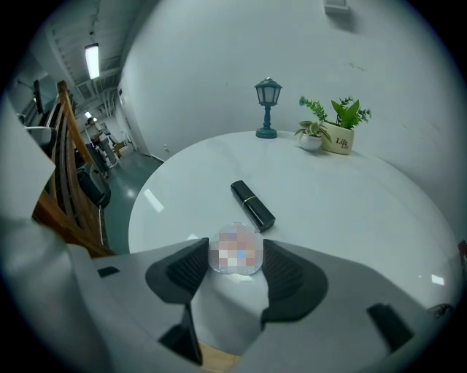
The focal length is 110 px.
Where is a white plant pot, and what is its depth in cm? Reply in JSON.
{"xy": [309, 143], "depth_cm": 24.8}
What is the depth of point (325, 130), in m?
0.228
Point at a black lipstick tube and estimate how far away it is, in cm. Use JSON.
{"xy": [257, 211], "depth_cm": 12.0}
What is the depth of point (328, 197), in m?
0.147
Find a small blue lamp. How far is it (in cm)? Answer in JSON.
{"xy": [268, 89], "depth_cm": 25.1}
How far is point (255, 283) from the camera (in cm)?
8.1
